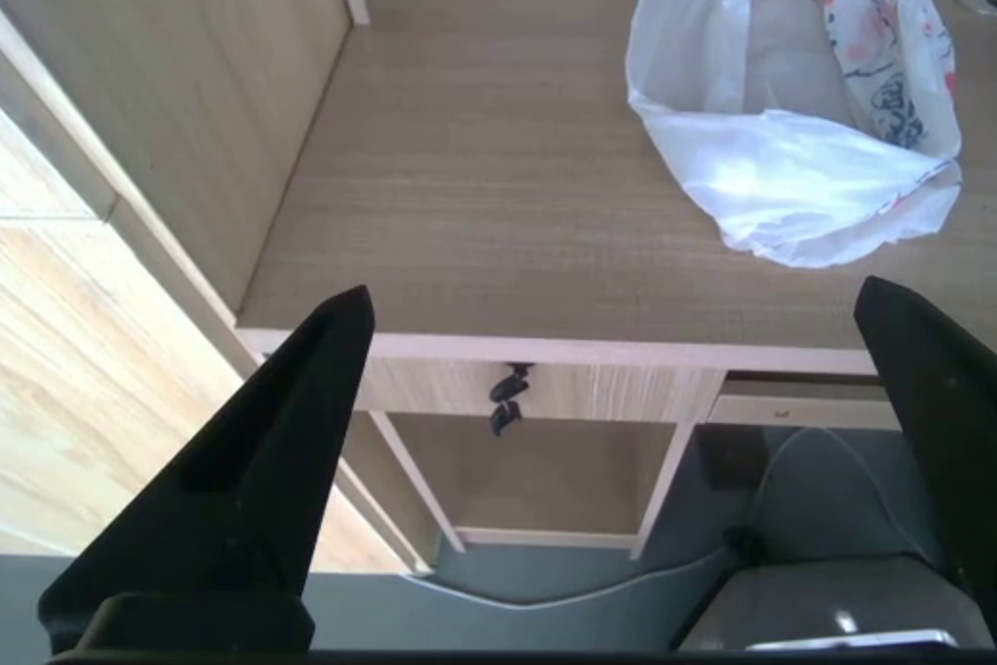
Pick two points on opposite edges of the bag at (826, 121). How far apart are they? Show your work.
True span ≈ 20.2 cm
Endpoints: (640, 121), (957, 121)
Span in pixels = 957 - 640 = 317 px
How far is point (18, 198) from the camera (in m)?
0.28
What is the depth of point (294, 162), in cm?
46.4
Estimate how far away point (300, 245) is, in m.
0.42
